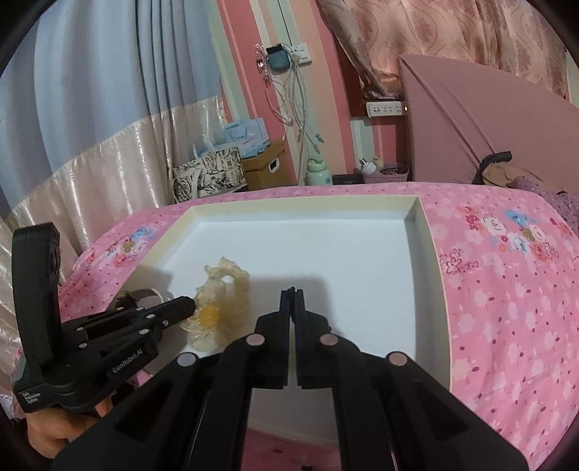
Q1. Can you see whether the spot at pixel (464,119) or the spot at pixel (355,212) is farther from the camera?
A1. The spot at pixel (464,119)

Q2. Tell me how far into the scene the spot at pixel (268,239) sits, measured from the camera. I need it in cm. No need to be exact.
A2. ~27 cm

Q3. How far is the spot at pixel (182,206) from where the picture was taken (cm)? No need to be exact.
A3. ~42 cm

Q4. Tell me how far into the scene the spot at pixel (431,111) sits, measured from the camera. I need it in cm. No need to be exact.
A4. ~58 cm

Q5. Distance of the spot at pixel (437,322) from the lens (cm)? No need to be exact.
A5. ~12 cm

